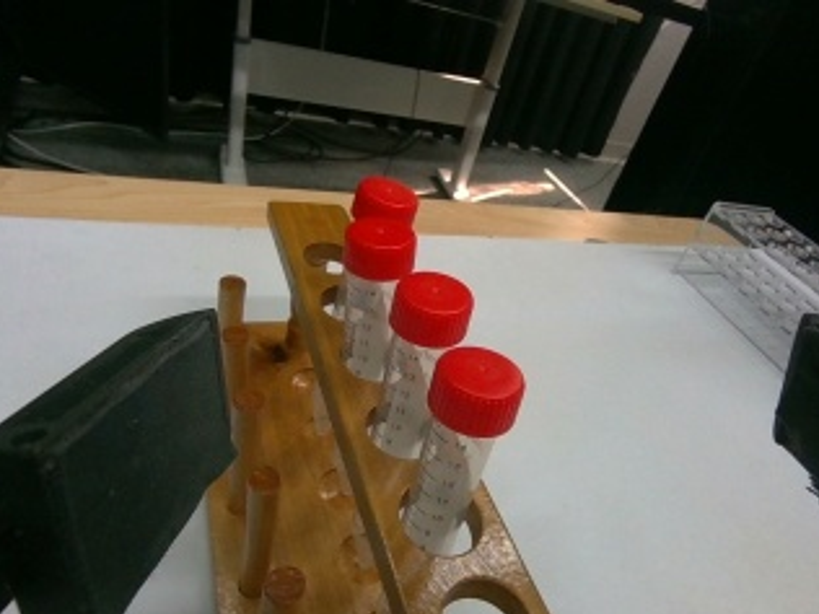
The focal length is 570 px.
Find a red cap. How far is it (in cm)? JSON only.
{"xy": [478, 384], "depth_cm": 12.3}
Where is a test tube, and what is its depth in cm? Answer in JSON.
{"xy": [434, 304], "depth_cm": 14.2}
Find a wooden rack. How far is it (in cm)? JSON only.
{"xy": [397, 584], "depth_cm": 13.1}
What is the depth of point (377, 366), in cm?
18.2
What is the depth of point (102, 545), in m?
0.060
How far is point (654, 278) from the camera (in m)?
0.502
